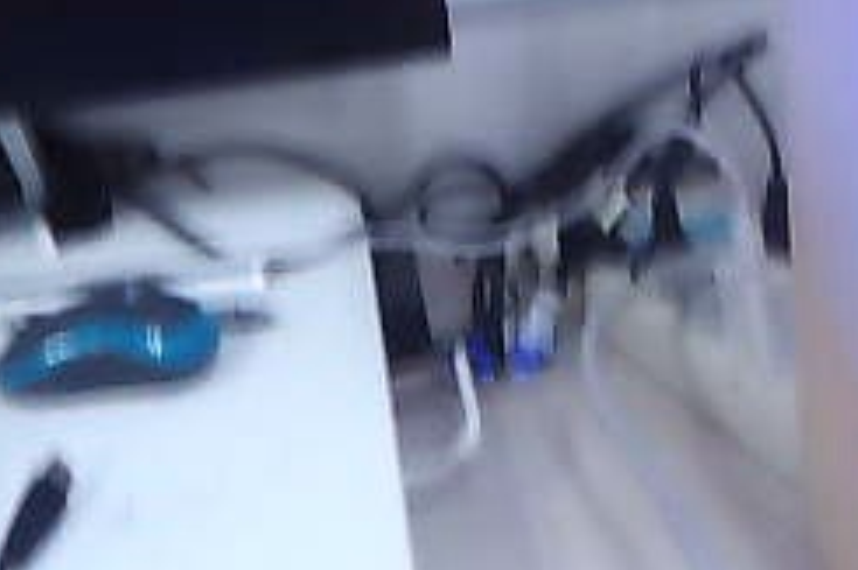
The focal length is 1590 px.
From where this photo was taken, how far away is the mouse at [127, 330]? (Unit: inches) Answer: Close to 25.2 inches.
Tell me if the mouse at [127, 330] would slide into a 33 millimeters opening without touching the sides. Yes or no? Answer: No.
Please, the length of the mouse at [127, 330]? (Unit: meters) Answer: Roughly 0.092 meters.
